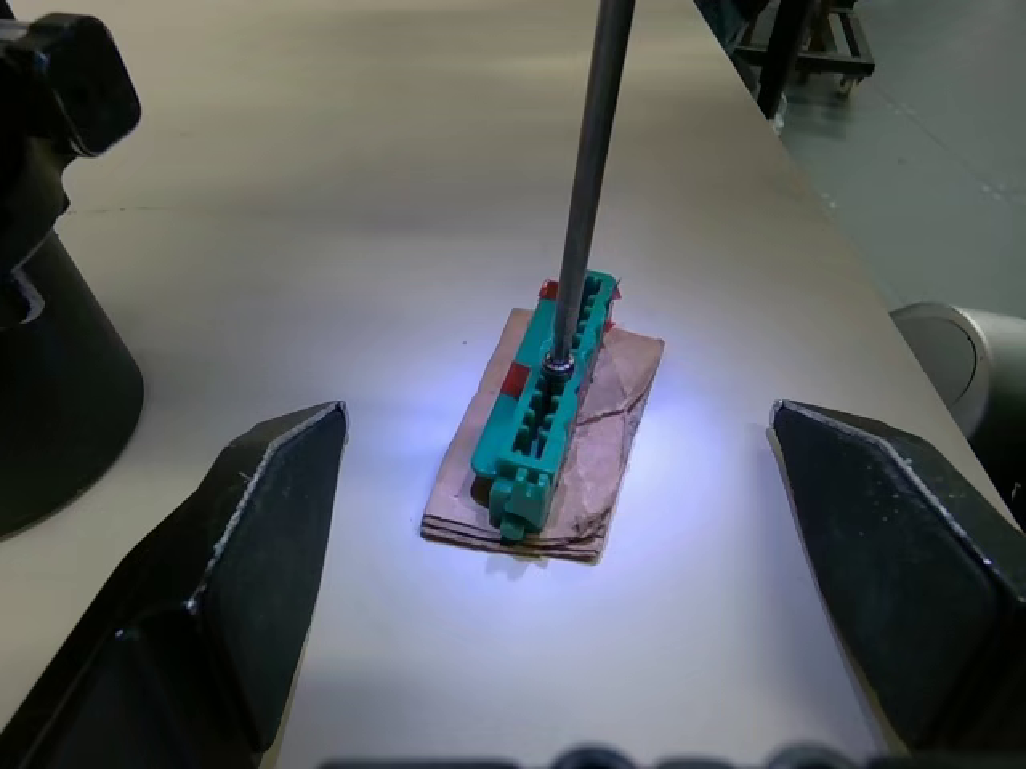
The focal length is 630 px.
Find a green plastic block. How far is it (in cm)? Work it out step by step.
Pixel: (525, 436)
Edge pixels: (504, 391), (576, 413)
Size in pixels = sqrt((576 - 504)**2 + (413 - 391)**2) = 75 px
Real size ~ 1.1 cm
Depth = focal length * real size / size in pixels = 630 * 1.1 / 75 = 9.2 cm
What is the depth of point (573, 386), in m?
0.095
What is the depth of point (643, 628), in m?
0.084
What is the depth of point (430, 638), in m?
0.083
